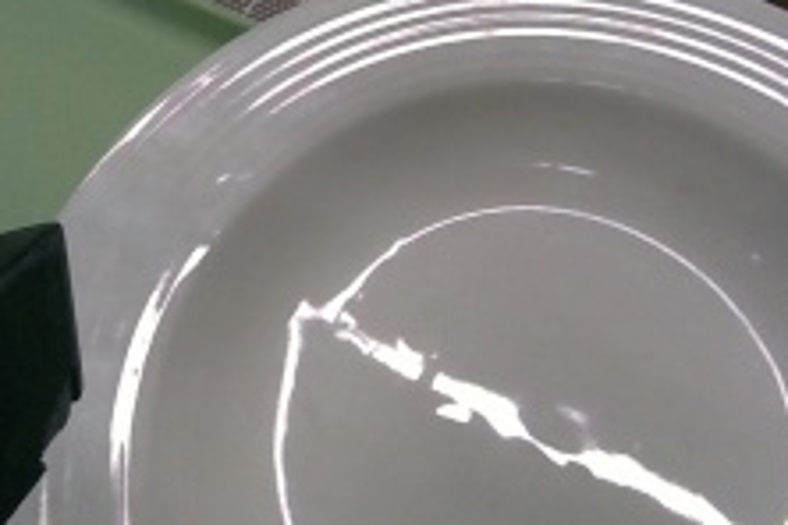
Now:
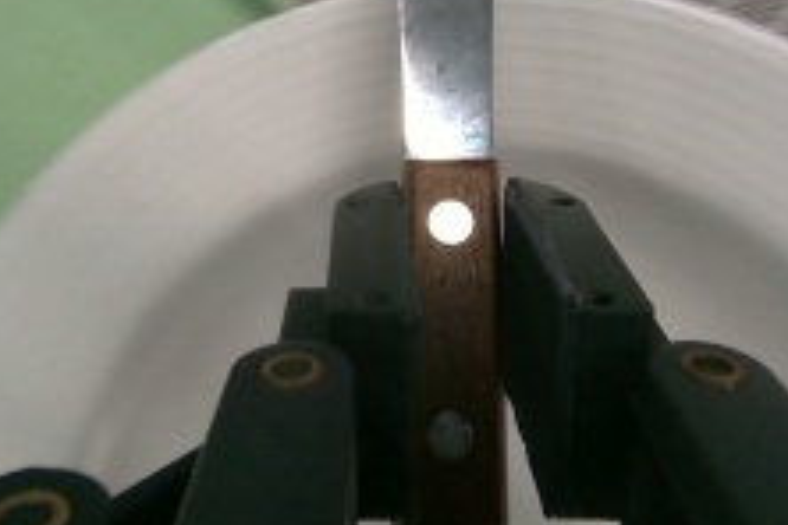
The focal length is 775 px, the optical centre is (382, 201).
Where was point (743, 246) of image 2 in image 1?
[674, 124]
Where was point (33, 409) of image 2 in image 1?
[112, 368]
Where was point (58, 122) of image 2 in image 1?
[80, 173]
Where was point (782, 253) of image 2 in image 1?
[704, 120]
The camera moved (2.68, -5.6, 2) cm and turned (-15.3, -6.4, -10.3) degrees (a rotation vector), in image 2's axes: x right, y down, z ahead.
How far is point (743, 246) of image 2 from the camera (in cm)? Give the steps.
Same point in image 1: (674, 124)
Lens distortion: small
With the camera's turn undone = (674, 124) rotated by (15.3, 6.4, 10.3) degrees = (828, -35)
Disparity in y = -35 - 246 = -281 px
Pixels from centre = -35 - 201 = -236 px
Depth = (focal length * move down - pixels from centre * move ahead) / disparity = (775 * (-5.6) - (-236) * 2) / (-281) = (-4340 - (-472)) / (-281) = -3868 / (-281) = 13.8 cm
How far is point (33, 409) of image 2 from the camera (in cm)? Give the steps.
Same point in image 1: (112, 368)
Lens distortion: small
With the camera's turn undone = (112, 368) rotated by (15.3, 6.4, 10.3) degrees = (203, 117)
Disparity in y = 117 - 409 = -292 px
Pixels from centre = 117 - 201 = -84 px
Depth = (focal length * move down - pixels from centre * move ahead) / disparity = (775 * (-5.6) - (-84) * 2) / (-292) = (-4340 - (-168)) / (-292) = -4172 / (-292) = 14.3 cm
